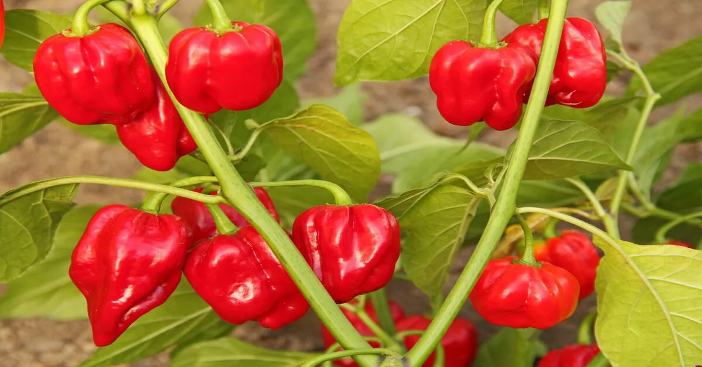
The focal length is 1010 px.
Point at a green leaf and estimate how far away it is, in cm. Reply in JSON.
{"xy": [330, 148], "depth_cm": 43.1}
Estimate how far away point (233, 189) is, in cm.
36.6
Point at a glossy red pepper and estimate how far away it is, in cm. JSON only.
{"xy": [127, 266], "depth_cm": 37.7}
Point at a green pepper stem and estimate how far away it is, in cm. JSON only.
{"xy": [312, 183], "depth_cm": 38.4}
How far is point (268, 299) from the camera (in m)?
0.396
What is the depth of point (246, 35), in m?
0.363
